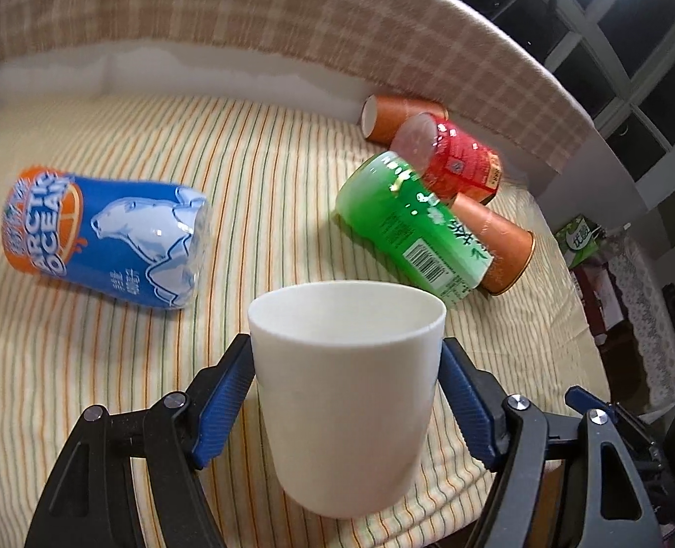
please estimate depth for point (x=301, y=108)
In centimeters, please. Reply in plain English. From the lens, point (x=301, y=108) is about 30.8 cm away.
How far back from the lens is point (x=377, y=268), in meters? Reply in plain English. From the lens, point (x=377, y=268) is about 0.236 m away.
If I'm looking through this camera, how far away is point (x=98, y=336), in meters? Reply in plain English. Point (x=98, y=336) lies at roughly 0.132 m from the camera.
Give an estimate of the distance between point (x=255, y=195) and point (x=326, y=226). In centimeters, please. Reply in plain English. The Euclidean distance from point (x=255, y=195) to point (x=326, y=226) measures 6.1 cm.
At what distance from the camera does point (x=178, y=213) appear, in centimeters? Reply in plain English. Measured from the camera, point (x=178, y=213) is 12.2 cm away.
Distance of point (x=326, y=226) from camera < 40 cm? Yes.
